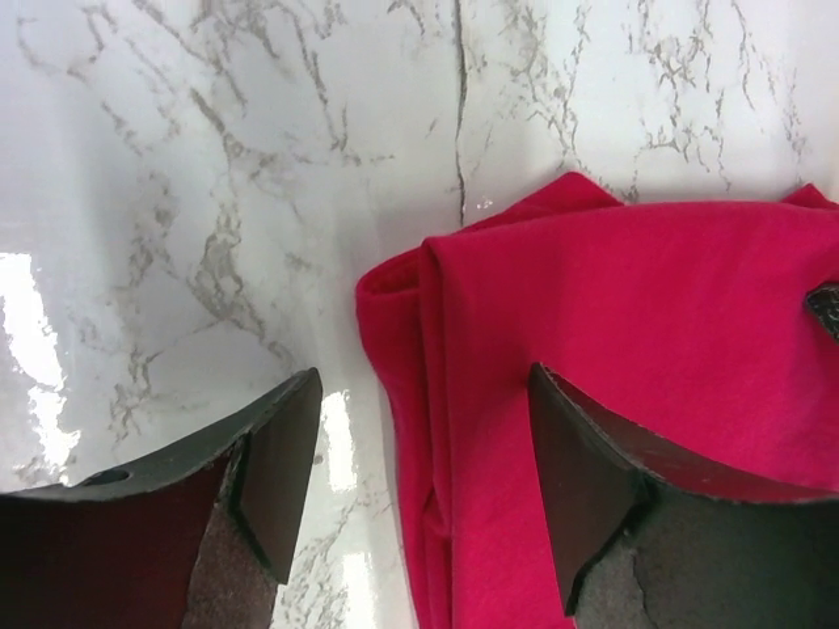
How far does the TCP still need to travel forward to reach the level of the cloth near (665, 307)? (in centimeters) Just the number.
3.7
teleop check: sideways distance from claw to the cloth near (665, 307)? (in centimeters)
8.6 right
